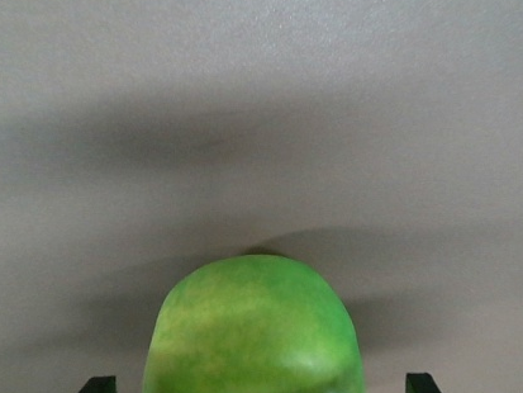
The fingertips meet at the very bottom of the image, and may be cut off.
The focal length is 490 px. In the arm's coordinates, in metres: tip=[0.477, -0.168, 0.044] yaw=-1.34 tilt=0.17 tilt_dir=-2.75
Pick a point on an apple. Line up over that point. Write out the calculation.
Apple: at (253, 388)
Going straight down, the gripper lands at: (262, 384)
Offset right in the picture ~ -0.003 m
Offset up in the picture ~ 0.004 m
Picture right, in the arm's axes = (cos(yaw), sin(yaw)) = (cos(-1.34), sin(-1.34)) = (0.229, -0.973)
Picture up, in the arm's axes = (-sin(yaw), cos(yaw)) = (0.973, 0.229)
Move = offset right * picture right + offset up * picture up = -0.003 * (0.229, -0.973) + 0.004 * (0.973, 0.229) = (0.003, 0.004) m
New position = tip + move = (0.477, -0.168) + (0.003, 0.004) = (0.480, -0.164) m
Distance to move = sqrt(0.003**2 + 0.004**2) = 0.005 m
Lined up before moving (within 0.02 m)? 0.005 < 0.02, so yes
